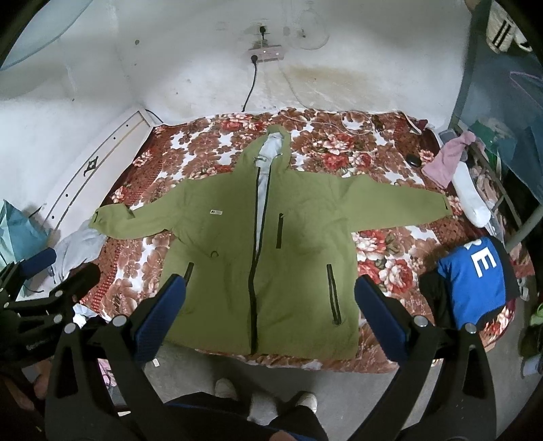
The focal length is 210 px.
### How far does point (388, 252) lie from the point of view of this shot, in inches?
25.0 in

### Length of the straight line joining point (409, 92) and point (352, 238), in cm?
96.7 cm

